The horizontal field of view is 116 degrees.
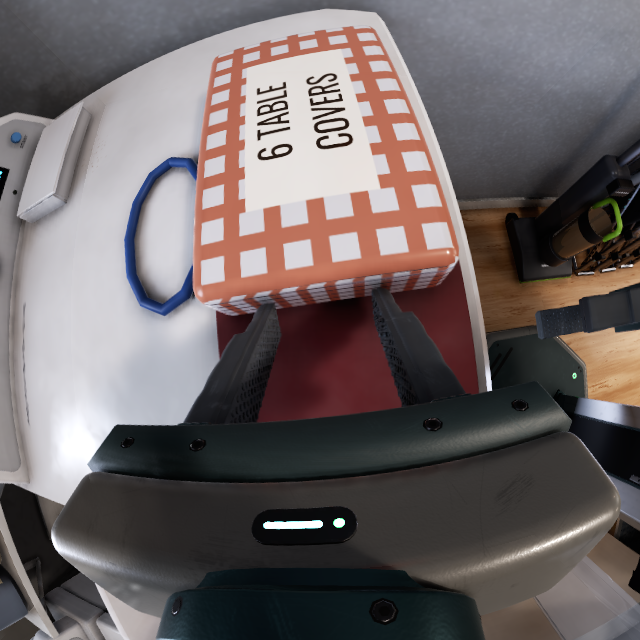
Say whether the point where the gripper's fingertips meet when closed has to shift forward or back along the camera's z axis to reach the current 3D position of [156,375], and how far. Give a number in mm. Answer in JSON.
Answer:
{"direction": "forward", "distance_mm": 68}

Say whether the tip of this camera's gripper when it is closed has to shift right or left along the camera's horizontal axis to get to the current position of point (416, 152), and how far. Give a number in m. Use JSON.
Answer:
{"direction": "right", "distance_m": 0.059}

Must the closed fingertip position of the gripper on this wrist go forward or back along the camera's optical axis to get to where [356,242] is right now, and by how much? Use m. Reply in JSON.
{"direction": "back", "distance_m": 0.033}

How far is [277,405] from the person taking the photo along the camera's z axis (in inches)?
9.26

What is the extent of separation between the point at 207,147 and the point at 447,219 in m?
0.178

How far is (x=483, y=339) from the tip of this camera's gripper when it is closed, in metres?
0.157

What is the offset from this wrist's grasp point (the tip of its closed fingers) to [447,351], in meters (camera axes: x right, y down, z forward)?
(0.091, 0.028, 0.014)

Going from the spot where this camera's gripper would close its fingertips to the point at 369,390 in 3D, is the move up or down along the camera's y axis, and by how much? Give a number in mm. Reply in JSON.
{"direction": "down", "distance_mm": 57}

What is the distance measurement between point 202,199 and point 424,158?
151mm

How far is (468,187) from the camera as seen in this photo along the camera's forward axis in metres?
1.023

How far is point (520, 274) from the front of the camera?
43.13 inches

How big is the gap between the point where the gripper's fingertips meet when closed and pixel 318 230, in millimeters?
55

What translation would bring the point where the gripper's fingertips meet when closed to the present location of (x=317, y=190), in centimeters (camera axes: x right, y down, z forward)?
(-0.5, -7.5, -2.4)

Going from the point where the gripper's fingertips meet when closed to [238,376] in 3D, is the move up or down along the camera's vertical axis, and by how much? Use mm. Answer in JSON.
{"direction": "down", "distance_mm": 28}

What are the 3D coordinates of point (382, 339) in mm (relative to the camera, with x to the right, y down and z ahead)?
(35, 11, 174)

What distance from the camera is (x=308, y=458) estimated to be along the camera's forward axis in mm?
66

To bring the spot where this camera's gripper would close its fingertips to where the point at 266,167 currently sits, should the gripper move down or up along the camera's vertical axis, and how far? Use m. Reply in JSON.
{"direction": "up", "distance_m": 0.097}

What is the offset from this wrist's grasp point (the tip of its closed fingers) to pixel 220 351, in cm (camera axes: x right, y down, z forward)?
(-8.4, 3.0, 3.8)

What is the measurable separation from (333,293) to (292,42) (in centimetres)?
24.6

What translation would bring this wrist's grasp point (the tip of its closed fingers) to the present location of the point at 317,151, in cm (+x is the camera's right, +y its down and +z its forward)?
(-0.5, -10.6, -1.9)
